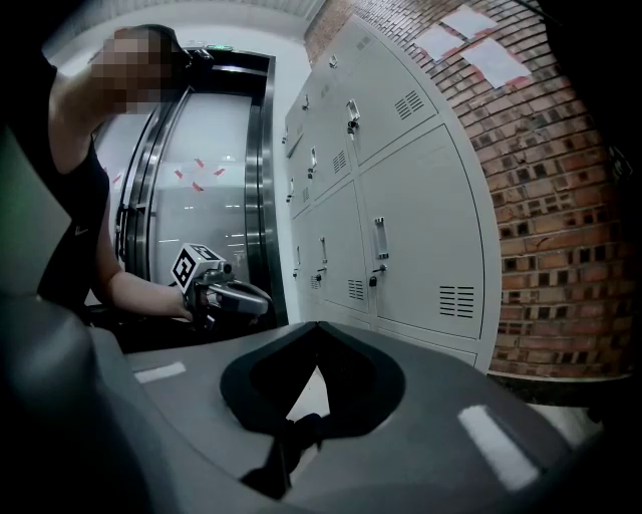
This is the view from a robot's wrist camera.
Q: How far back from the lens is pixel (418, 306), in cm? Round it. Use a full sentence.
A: The estimated depth of pixel (418, 306) from the camera is 30 centimetres.
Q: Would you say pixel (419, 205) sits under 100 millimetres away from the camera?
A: no
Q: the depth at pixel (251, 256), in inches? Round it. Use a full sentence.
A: Pixel (251, 256) is at a depth of 38 inches.
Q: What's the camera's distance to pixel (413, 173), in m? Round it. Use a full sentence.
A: Measured from the camera, pixel (413, 173) is 0.29 metres away.
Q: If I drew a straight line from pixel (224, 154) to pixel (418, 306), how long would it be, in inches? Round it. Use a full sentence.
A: The direct distance between pixel (224, 154) and pixel (418, 306) works out to 60 inches.
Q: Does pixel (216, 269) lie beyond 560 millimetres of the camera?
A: no
